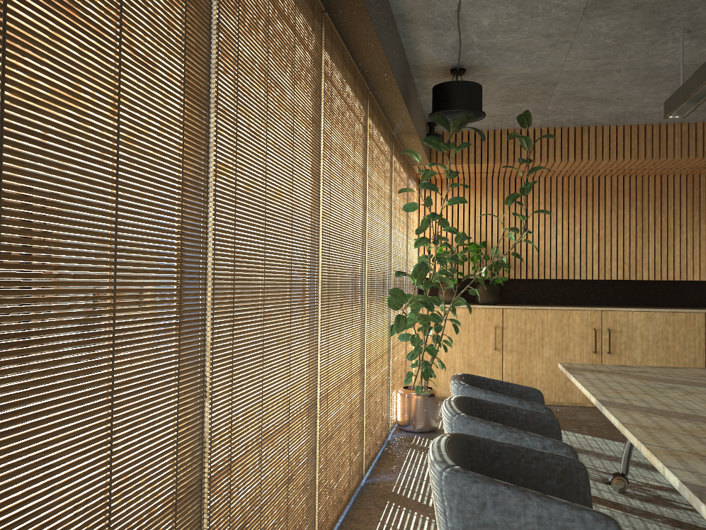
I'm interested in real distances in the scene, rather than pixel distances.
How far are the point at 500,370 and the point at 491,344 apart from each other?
1.20 ft

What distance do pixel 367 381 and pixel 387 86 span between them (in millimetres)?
2310

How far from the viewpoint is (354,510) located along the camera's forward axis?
4271mm

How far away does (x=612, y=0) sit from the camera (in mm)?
4284

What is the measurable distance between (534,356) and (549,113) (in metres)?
3.11

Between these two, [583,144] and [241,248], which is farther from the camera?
[583,144]

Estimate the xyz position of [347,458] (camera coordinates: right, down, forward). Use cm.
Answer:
(-4, 131, 424)

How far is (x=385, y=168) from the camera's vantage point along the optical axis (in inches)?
231

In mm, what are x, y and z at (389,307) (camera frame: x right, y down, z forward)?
(353, 412, 6136)

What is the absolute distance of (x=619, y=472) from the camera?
476 cm

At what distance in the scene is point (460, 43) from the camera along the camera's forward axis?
4.92 m

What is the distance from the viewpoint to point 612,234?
863 centimetres

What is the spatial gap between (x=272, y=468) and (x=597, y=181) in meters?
7.34

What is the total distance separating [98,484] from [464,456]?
156cm

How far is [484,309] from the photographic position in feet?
27.4

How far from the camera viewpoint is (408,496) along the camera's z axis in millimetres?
4569

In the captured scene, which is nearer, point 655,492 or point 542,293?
point 655,492

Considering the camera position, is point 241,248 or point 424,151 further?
point 424,151

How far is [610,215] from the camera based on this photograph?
8.64 m

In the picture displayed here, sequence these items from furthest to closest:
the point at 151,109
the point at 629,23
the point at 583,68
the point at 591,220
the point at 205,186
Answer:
the point at 591,220 > the point at 583,68 > the point at 629,23 > the point at 205,186 > the point at 151,109

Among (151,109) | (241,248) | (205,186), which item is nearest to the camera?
(151,109)

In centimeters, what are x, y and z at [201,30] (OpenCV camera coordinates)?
(-48, -74, 198)

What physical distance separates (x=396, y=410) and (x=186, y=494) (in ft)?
16.6
